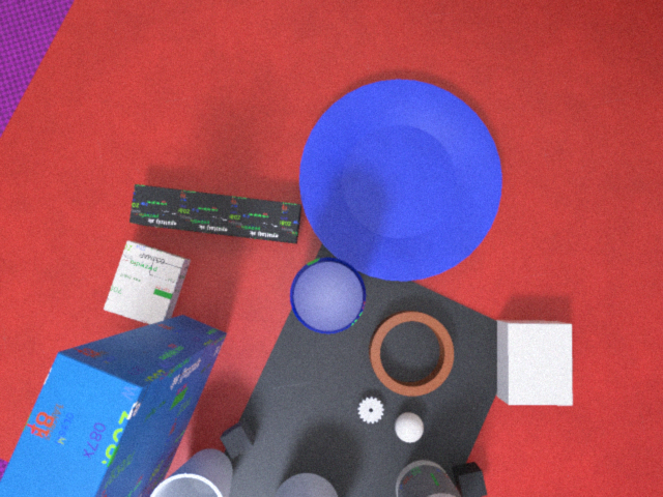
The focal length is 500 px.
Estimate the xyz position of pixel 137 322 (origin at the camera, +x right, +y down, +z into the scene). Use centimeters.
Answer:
(-23.4, 8.9, 60.4)

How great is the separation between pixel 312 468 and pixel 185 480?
14.7 cm

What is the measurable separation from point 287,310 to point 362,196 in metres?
0.166

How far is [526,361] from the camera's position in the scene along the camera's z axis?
572 millimetres

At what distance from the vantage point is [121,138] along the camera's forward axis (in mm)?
615

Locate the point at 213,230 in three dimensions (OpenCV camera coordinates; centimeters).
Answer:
(-13.5, -2.1, 57.6)

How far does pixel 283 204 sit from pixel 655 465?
55.0 cm

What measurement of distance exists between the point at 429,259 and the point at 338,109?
0.694 ft

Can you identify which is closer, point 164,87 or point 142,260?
point 142,260

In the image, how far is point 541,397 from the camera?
570 millimetres

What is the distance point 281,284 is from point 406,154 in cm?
22.1

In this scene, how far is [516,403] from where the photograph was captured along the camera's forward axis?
569 millimetres

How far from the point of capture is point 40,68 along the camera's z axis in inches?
24.28

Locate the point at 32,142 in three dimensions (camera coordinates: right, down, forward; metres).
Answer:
(-0.366, -0.130, 0.612)

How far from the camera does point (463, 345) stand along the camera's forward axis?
60.8 cm

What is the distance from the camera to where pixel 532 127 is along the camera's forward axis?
2.056ft

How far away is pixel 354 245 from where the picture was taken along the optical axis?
1.966 feet

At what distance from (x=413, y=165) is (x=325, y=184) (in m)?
0.111

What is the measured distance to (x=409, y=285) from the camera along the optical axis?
0.610 meters
